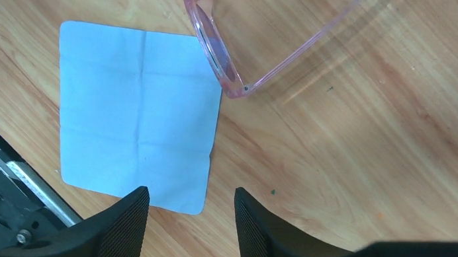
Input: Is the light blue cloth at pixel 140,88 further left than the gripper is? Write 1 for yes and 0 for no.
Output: 1
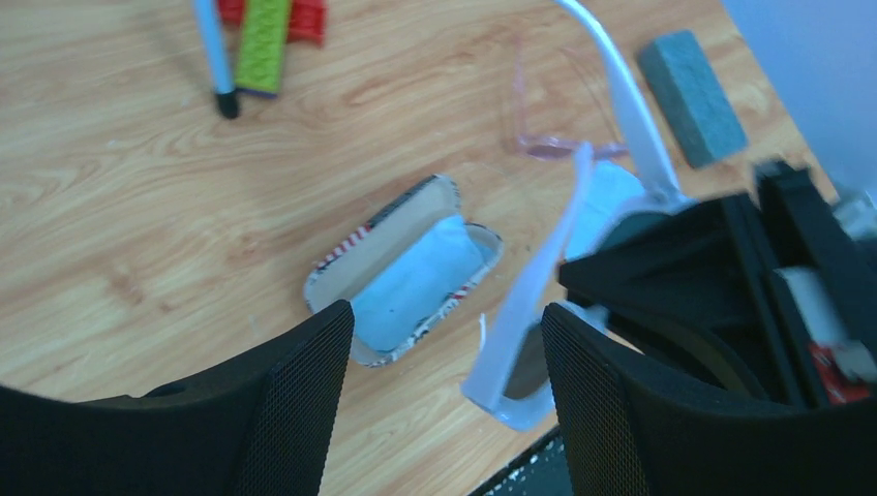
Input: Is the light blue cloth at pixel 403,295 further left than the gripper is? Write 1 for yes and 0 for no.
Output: 1
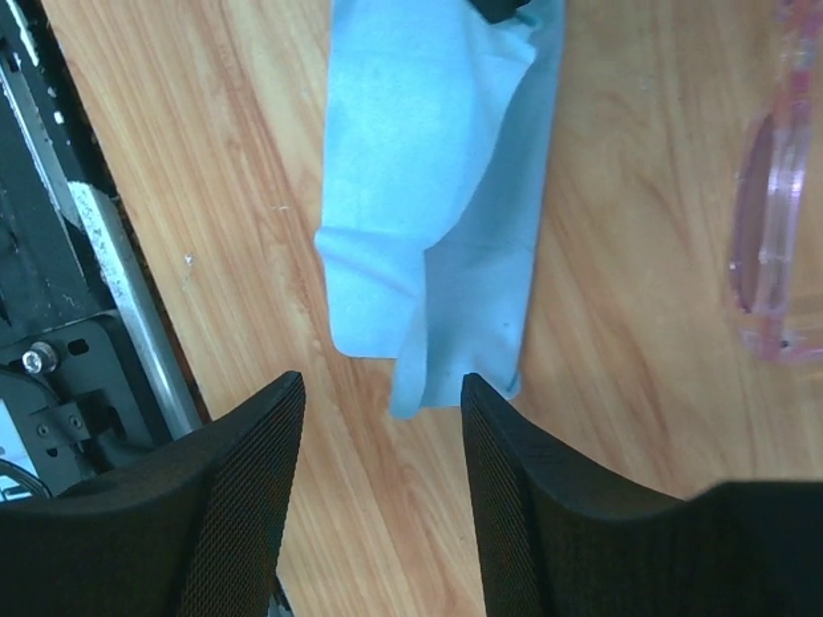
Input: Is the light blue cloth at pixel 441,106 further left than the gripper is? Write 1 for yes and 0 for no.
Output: 0
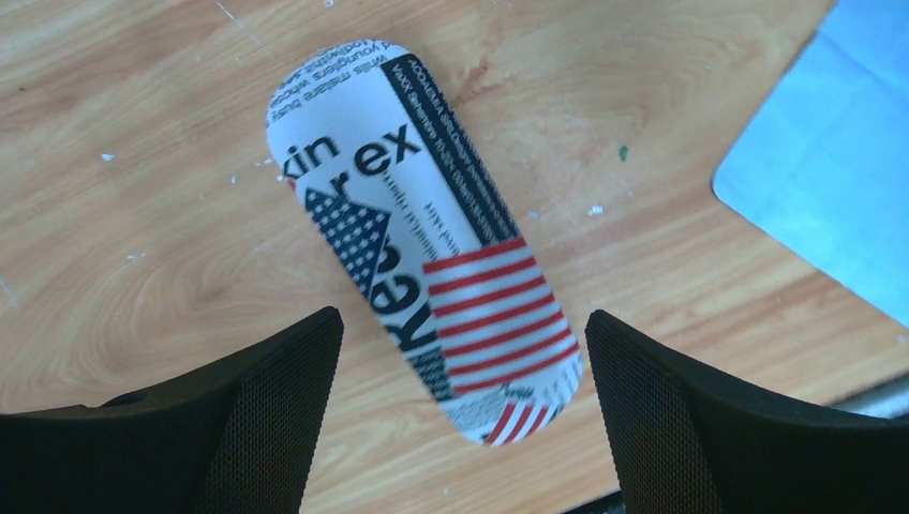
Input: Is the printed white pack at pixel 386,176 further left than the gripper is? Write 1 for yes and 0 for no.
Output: 1
